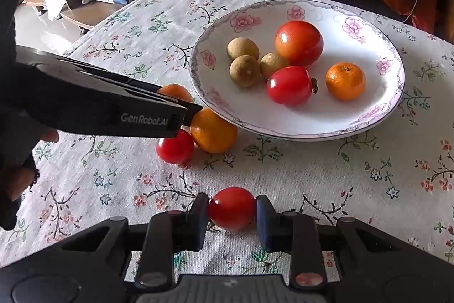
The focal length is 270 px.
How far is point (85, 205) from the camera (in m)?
0.19
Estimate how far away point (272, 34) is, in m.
0.26
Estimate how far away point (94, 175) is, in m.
0.20
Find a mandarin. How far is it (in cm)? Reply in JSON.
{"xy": [345, 80], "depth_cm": 18.3}
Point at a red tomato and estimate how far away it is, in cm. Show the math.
Position in the image: (233, 205)
Opposite edges: (232, 186), (232, 230)
Apparent size = 230 − 186 = 44 px
Actual size ≈ 2.3 cm
Distance from the camera = focal length × actual size ÷ apparent size = 270 × 2.3 ÷ 44 = 14.1 cm
